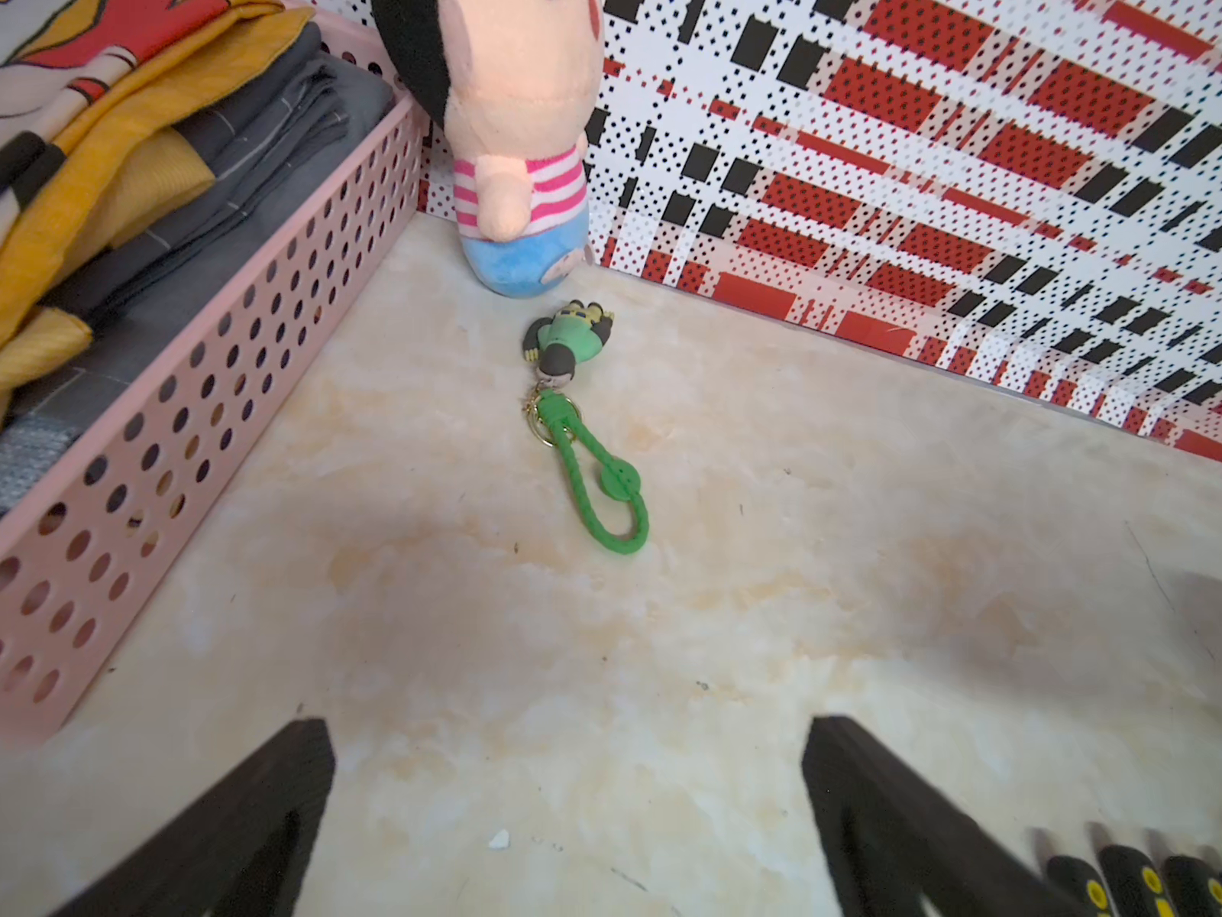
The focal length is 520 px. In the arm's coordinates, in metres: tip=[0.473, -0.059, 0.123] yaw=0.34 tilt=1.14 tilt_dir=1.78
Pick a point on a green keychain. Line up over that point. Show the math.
Green keychain: pixel (590, 460)
Going straight down, the gripper lands at: (482, 806)
Error right in the image ≈ 0.044 m
Error up in the image ≈ 0.146 m
Image right, in the arm's axes = (cos(yaw), sin(yaw)) = (cos(0.34), sin(0.34)) = (0.943, 0.333)
Image up, in the arm's axes = (-sin(yaw), cos(yaw)) = (-0.333, 0.943)
Move = error right · image right + error up · image up = 0.044 · (0.943, 0.333) + 0.146 · (-0.333, 0.943) = (-0.007, 0.152) m
Target = tip + move = (0.473, -0.059) + (-0.007, 0.152) = (0.466, 0.093) m
Length of the move = √((-0.007)² + 0.152²) = 0.152 m
Lined up to begin with (within 0.02 m)? 0.152 ≥ 0.02, so no
